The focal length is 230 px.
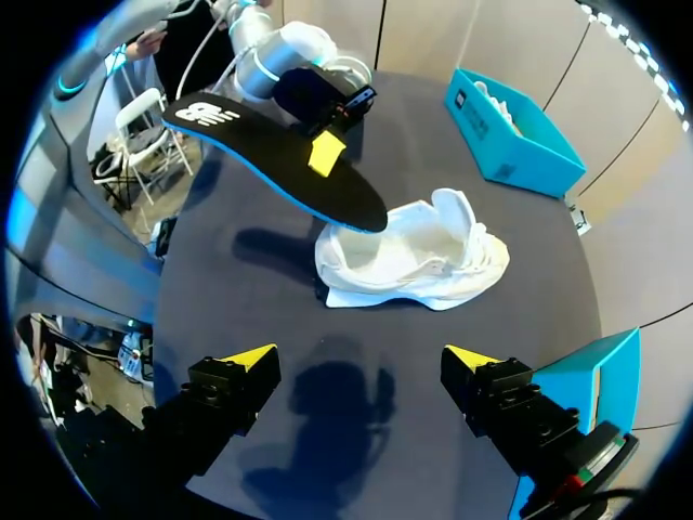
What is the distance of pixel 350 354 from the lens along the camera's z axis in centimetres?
28.5

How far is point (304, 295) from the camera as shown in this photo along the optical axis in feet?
1.015

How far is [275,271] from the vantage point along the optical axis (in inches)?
12.52

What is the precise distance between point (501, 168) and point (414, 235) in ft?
1.053

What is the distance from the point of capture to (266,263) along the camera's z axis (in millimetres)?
321

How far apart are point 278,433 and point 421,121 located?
0.709 metres

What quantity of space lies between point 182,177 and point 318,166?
6.245 feet

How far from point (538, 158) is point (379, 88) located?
0.510 m

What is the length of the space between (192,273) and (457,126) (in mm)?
709

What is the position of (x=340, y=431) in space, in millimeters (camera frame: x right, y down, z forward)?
(-28, 219, 243)

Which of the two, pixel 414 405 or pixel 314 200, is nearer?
pixel 314 200

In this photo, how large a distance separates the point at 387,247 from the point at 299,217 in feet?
0.548

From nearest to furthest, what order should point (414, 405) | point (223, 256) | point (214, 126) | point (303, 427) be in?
point (214, 126), point (303, 427), point (414, 405), point (223, 256)

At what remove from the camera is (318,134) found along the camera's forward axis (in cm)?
19.2

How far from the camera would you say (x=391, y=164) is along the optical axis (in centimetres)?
41.5

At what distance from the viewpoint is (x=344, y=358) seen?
0.282m

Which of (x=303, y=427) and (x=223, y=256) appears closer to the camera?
(x=303, y=427)

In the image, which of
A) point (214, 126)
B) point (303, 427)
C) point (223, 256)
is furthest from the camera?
point (223, 256)

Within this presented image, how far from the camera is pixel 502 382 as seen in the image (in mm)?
62

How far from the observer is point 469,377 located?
78mm

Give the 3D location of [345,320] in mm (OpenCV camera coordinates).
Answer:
(-21, 73, 301)

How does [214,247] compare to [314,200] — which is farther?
[214,247]

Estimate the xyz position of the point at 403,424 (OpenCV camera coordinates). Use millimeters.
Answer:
(57, 214, 252)
